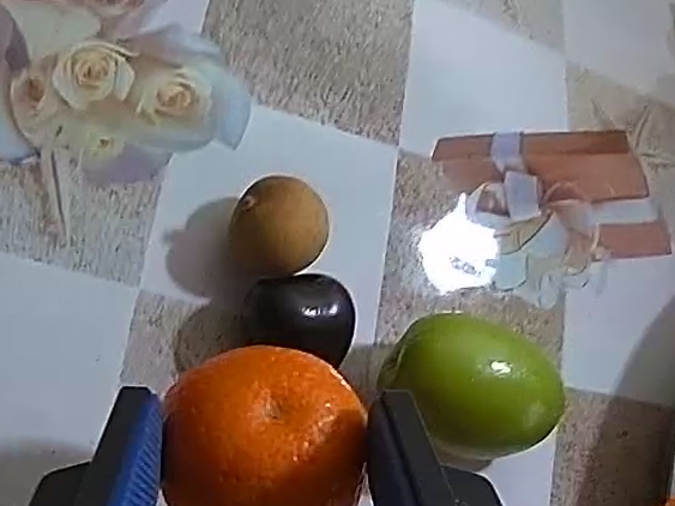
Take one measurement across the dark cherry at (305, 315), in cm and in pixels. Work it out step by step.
Actual size ~ 2.8 cm
Edges: (244, 300), (355, 328)
Apparent size = sqrt((355 - 244)**2 + (328 - 300)**2) = 114 px
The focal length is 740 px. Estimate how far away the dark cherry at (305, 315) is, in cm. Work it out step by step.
Distance = focal length * actual size / apparent size = 740 * 2.8 / 114 = 18.2 cm
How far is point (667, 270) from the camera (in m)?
0.245
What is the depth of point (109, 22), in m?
0.212
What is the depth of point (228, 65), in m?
0.218
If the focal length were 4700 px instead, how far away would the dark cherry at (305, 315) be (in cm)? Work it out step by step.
Distance = focal length * actual size / apparent size = 4700 * 2.8 / 114 = 115.4 cm
